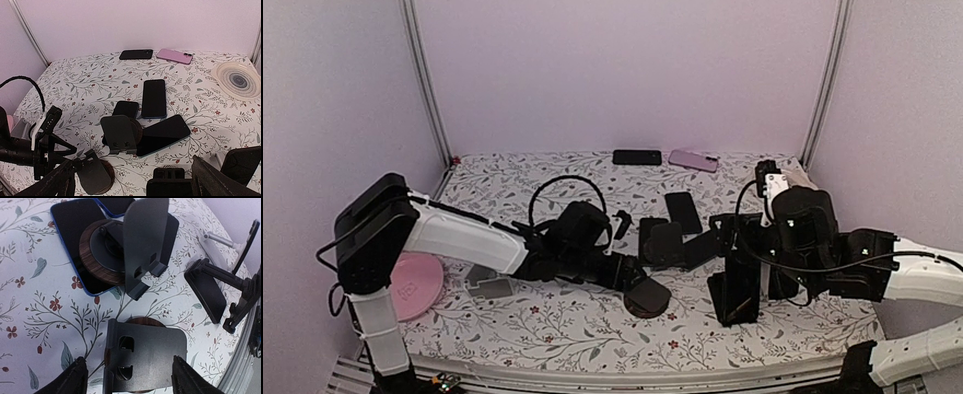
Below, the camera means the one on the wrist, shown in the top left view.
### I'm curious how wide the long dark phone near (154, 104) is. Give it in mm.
69 mm

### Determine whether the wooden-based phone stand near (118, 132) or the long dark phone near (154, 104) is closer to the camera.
the wooden-based phone stand

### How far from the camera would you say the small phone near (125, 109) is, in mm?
402 mm

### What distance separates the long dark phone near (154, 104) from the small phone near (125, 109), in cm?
8.3 cm

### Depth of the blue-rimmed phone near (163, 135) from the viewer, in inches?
12.8 in

